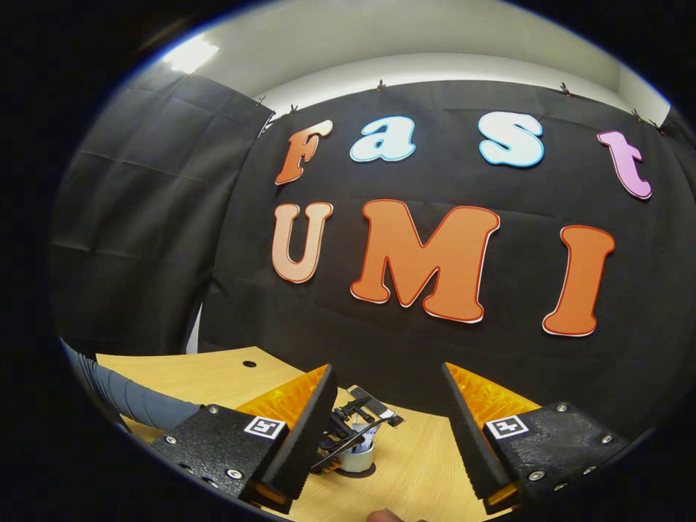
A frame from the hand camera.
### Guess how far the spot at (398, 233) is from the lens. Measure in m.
0.522

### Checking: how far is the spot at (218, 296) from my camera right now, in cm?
86.9

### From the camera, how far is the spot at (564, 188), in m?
0.312

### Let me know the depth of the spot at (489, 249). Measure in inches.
15.9

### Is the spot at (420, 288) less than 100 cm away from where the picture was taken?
yep

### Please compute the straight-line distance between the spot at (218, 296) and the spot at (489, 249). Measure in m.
0.980

